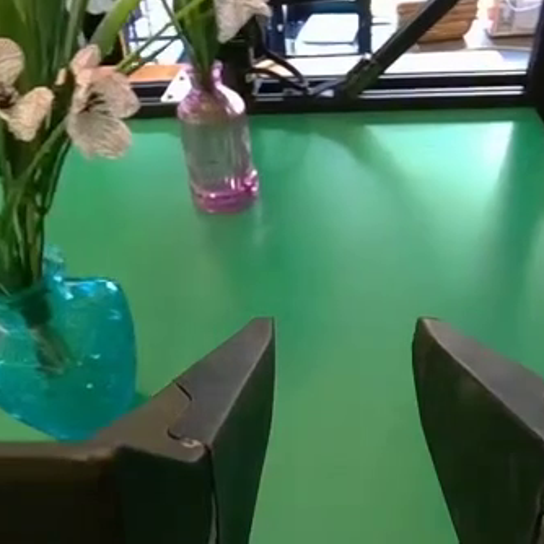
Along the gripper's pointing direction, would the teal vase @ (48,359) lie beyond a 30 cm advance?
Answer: nope
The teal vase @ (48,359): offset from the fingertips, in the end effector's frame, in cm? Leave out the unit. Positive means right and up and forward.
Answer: (-13, -9, 14)
